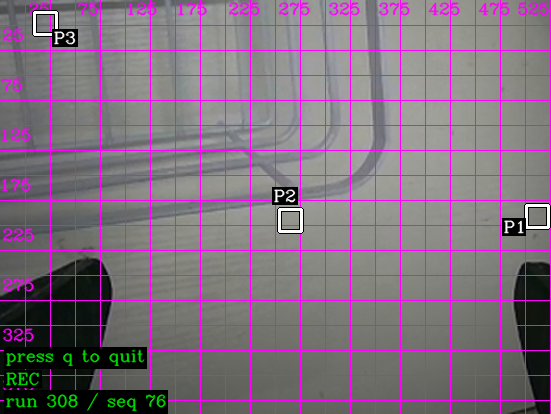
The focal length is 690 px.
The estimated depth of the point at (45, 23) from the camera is 0.303 m.
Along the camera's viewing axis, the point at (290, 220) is 0.347 m out.
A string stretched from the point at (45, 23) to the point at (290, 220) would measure 0.143 m.
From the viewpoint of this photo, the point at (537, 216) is 0.387 m away.
